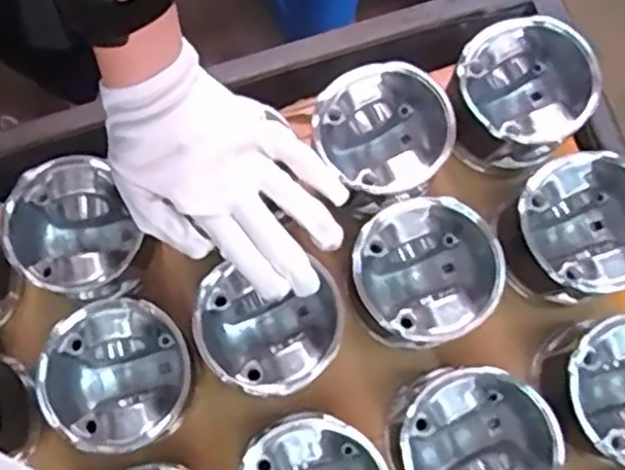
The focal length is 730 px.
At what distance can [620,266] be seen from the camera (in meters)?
0.48

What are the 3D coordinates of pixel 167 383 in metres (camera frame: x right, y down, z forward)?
(-0.100, 0.101, 0.498)

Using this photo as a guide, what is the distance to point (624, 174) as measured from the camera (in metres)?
0.51

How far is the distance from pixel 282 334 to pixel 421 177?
0.14 m

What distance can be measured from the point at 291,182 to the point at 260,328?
0.360ft

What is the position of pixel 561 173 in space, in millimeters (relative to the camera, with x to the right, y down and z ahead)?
(163, -41, 493)

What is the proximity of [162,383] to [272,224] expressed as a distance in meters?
0.14

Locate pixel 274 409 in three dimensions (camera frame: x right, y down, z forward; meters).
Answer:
(-0.028, 0.126, 0.533)

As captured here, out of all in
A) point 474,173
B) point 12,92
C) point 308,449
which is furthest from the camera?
point 12,92

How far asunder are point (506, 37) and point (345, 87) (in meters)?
0.12

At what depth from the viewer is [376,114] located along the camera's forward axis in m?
0.52

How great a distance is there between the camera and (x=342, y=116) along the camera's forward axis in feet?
1.66

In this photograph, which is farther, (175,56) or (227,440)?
(227,440)

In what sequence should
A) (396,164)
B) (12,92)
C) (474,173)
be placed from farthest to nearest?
(12,92)
(474,173)
(396,164)

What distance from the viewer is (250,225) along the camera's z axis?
1.505 feet

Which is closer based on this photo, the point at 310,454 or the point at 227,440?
the point at 310,454

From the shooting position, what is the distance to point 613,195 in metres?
0.52

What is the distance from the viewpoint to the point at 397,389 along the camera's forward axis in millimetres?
537

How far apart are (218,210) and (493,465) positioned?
237mm

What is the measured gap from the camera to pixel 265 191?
18.21 inches

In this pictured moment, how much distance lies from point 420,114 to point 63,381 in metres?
0.31

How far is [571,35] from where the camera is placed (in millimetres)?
506

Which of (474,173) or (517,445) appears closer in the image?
(517,445)
